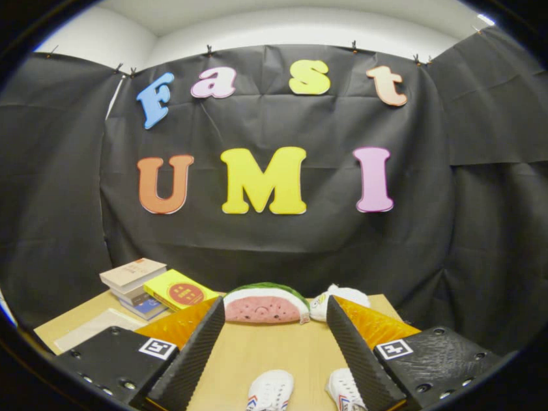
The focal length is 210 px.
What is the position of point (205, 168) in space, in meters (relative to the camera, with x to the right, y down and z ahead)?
(-0.316, -0.195, 0.920)

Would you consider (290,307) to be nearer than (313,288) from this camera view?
Yes

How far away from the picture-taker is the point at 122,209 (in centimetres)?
92.6

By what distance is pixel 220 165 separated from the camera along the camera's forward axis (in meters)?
0.912

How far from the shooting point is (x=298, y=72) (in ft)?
2.740

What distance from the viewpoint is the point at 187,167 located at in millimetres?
928

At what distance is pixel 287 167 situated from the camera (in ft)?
2.870

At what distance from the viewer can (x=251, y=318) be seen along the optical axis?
21.97 inches

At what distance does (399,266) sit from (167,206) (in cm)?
116.2

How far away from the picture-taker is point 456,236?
68.5 cm

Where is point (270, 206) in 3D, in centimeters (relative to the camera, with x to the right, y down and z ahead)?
(-1.7, 0.6, 89.1)

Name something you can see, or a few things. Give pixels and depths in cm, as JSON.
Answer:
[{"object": "wooden table", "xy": [264, 358], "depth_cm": 40.1}, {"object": "watermelon slice", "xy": [266, 303], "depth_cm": 57.0}]

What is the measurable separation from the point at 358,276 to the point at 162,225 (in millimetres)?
978

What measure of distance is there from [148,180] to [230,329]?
2.892 feet

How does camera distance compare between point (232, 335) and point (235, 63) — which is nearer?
point (232, 335)

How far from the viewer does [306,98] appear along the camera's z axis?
0.843 meters

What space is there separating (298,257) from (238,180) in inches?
18.06

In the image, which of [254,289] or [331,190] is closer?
[254,289]
